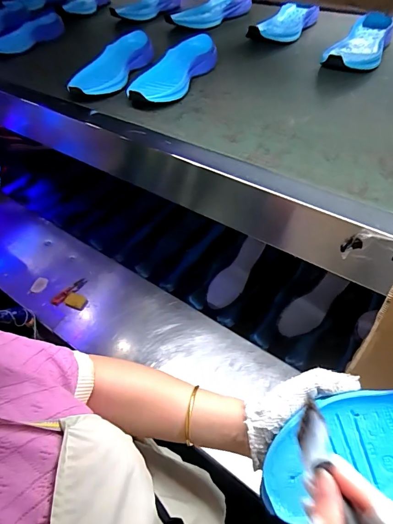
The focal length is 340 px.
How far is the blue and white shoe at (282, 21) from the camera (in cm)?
82.2
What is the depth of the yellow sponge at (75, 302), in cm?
85.9
